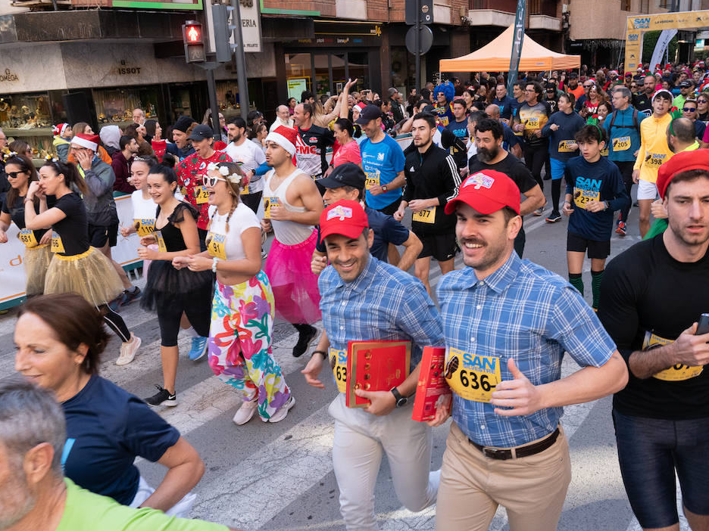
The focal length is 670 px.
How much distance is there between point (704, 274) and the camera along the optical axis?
2.63 metres

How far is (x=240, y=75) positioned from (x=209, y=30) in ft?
4.45

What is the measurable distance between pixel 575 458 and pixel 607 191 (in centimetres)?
293

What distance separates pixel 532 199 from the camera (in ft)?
19.6

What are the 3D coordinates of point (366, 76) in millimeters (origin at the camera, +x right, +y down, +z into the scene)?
(431, -6930, 24641)

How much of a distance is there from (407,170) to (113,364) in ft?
11.7

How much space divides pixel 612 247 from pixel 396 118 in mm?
8397

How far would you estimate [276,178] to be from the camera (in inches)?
239

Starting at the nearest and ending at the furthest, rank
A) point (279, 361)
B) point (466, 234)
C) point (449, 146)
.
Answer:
point (466, 234) → point (279, 361) → point (449, 146)

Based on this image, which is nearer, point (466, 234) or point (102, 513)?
point (102, 513)

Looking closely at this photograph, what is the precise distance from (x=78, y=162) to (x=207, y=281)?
411 centimetres

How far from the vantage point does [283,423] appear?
5331 mm

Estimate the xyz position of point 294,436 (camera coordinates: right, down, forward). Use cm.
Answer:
(-46, 130, 510)

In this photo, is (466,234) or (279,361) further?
(279,361)

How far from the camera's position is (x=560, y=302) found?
8.00 ft

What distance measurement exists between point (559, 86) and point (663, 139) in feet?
66.8

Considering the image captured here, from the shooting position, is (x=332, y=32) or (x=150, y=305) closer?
(x=150, y=305)

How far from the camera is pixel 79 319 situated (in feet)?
8.35

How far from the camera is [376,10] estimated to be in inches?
954

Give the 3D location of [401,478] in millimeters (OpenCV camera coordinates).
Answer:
(223, 1021, 3211)

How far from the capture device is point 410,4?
12477 millimetres

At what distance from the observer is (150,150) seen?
10759 mm

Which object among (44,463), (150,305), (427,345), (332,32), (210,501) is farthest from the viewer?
(332,32)
